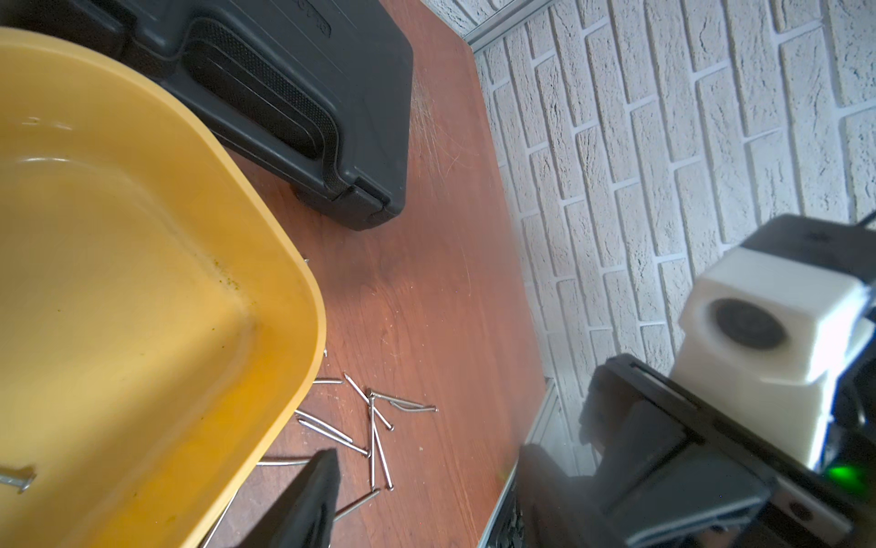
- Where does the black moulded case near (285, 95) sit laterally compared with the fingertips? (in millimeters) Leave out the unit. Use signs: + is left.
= 93
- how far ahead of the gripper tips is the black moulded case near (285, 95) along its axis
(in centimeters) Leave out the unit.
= 16.3
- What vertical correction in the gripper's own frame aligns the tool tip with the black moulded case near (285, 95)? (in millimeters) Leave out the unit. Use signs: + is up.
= 99
